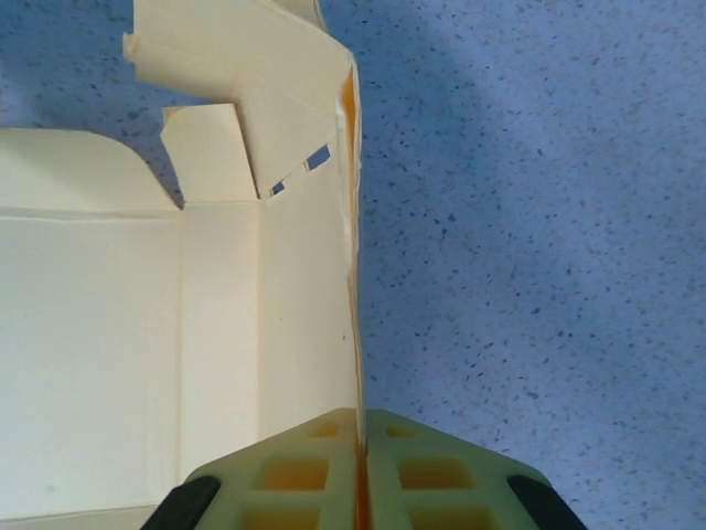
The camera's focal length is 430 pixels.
Relative to the camera, the spot at [53, 29] sits at a depth of twenty-one centimetres.
The z-distance from the camera to the spot at [458, 75] is twenty-five centimetres.
Seen from the camera, the spot at [412, 319] lies at a depth of twenty-three centimetres.
Looking at the spot at [270, 407] and the spot at [610, 87], what sits nearer the lens is the spot at [270, 407].
Seen from the camera, the spot at [44, 402] lies at a depth of nineteen centimetres.
Measured point to point, the spot at [412, 319] and the spot at [270, 407] are nine centimetres apart.
From the lens, the spot at [128, 62] is about twenty-one centimetres away.
The spot at [610, 87] and the spot at [53, 29] are thirty-one centimetres apart.
